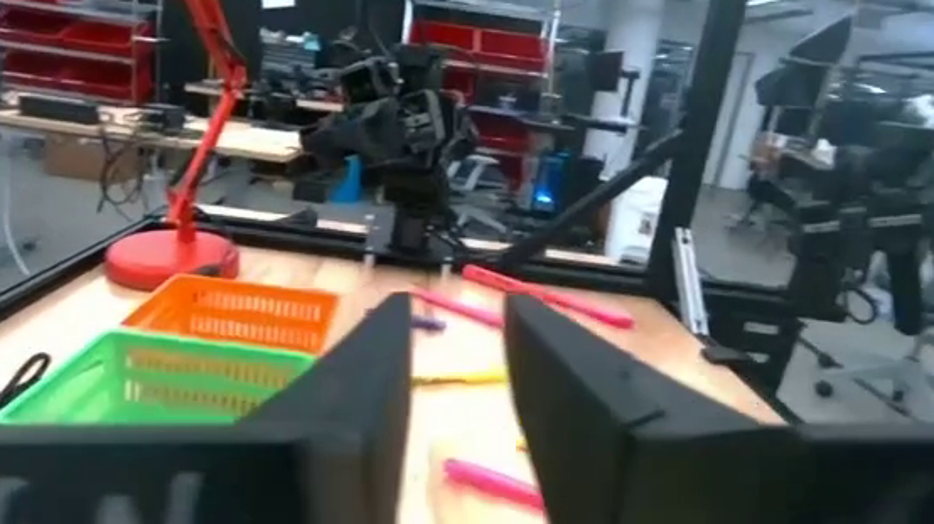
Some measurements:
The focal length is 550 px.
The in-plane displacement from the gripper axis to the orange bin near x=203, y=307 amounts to 8 inches left and 7 inches down.
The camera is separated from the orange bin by 20 inches.
